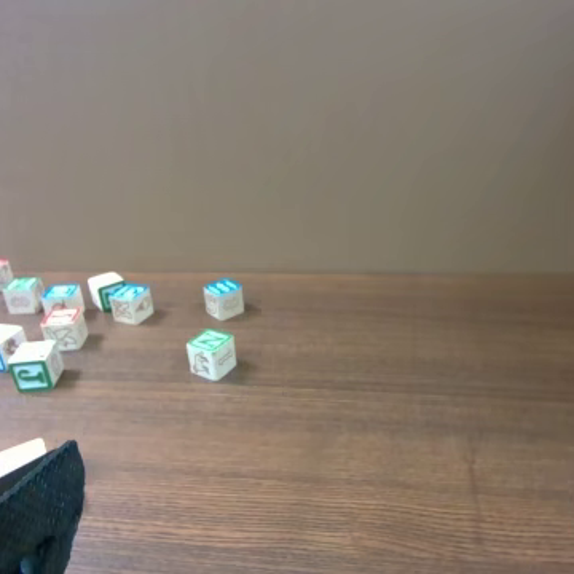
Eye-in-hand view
Q1. Which is horizontally closer to the right edge of the image, the green-lettered cube located at (35, 364) or the pale cube located at (212, 348)?
A1. the pale cube

Q2. If the pale cube located at (212, 348) is dragged toward the green-lettered cube located at (35, 364), which side of the pale cube located at (212, 348) leads, right or left?
A2. left

